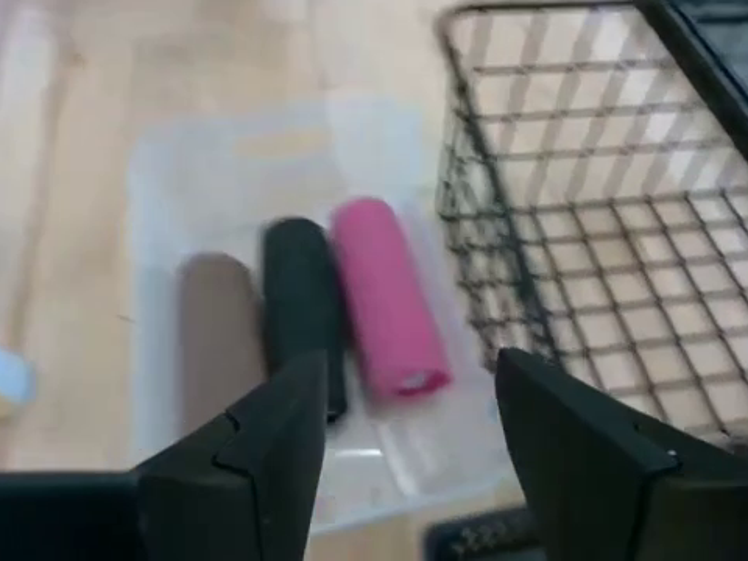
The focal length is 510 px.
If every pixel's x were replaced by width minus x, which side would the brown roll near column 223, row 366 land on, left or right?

Right

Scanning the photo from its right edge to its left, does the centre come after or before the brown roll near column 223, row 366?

Before

